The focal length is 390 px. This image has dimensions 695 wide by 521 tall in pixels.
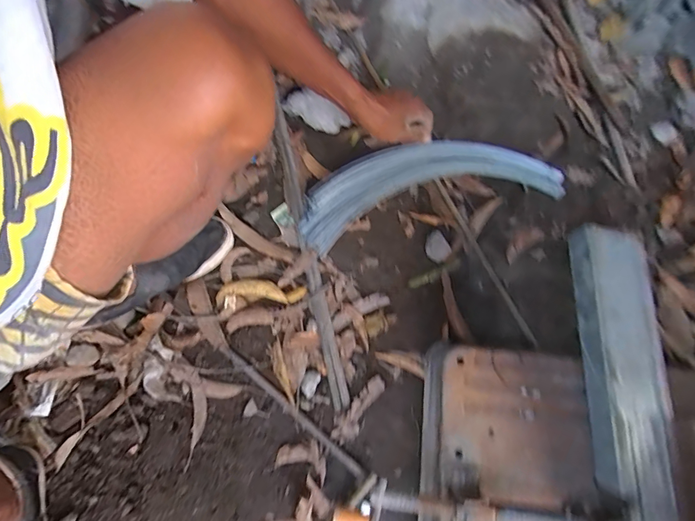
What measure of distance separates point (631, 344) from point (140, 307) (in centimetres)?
65.1

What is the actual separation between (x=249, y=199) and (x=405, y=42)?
408 mm

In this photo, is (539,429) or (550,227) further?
(550,227)

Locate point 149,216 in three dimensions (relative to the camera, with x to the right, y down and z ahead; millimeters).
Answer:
(-162, -36, 319)

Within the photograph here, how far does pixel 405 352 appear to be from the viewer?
22.81 inches

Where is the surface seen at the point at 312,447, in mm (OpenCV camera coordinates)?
(-47, 253, 527)

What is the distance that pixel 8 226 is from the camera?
0.264 metres

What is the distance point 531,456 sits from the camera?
45.8 cm

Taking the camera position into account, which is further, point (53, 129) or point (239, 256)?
point (239, 256)

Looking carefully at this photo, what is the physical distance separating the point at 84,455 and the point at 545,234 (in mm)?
743

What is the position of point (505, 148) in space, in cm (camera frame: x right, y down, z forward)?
(27.2, -19.3, 67.1)

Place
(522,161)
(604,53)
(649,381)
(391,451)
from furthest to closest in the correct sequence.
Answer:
(604,53) → (522,161) → (391,451) → (649,381)

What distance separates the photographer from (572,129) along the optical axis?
711mm

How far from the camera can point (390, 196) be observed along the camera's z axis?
658 mm

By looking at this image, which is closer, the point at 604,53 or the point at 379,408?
the point at 379,408

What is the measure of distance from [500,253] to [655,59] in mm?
527

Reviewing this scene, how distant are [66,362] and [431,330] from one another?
514 mm

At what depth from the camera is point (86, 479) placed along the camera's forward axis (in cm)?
49.6

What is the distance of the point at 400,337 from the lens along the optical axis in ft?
1.937

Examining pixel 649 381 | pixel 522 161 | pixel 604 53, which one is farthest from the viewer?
pixel 604 53

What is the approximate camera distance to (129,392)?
20.85 inches

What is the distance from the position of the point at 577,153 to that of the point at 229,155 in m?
0.641

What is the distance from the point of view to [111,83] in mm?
265
